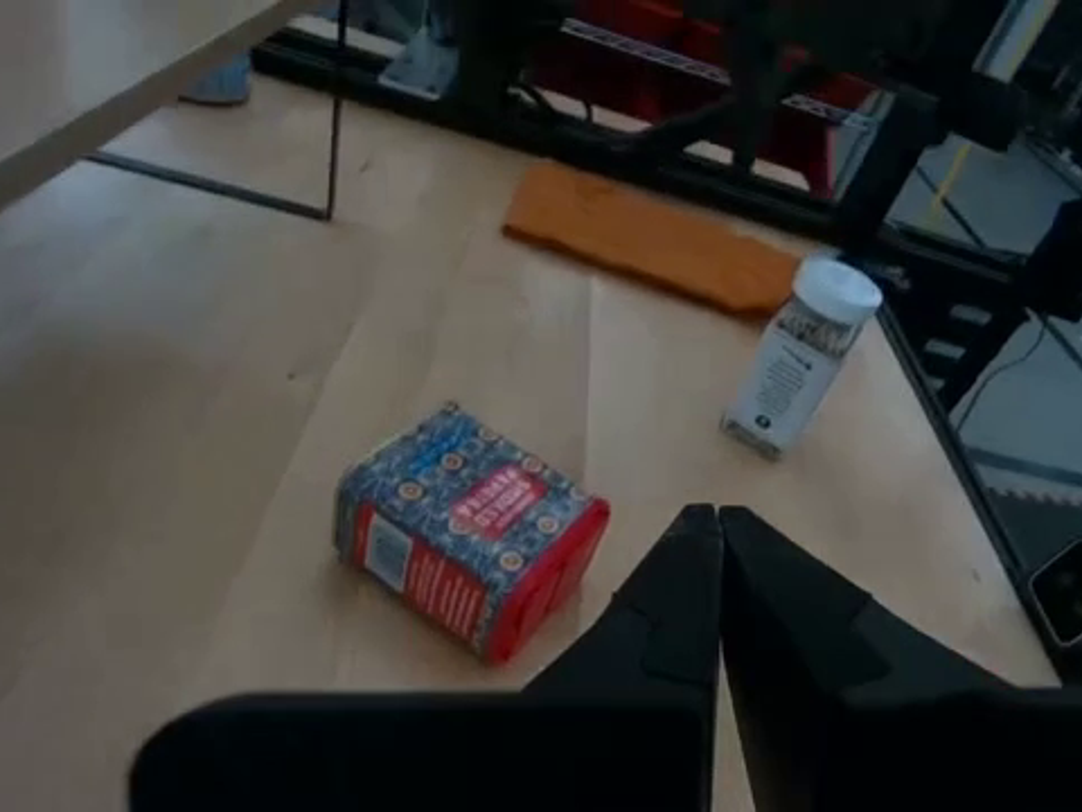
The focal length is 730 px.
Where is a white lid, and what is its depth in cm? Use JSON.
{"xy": [835, 289], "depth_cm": 36.0}
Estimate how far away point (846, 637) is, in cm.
6.6
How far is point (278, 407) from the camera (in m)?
0.328
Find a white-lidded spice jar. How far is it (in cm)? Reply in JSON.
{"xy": [814, 328], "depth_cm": 37.1}
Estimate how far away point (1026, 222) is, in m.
3.460
